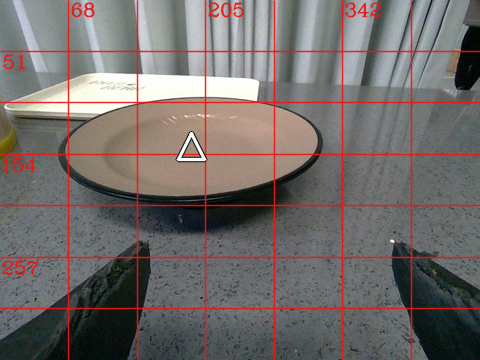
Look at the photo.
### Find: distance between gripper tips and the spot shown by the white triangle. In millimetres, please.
~234 mm

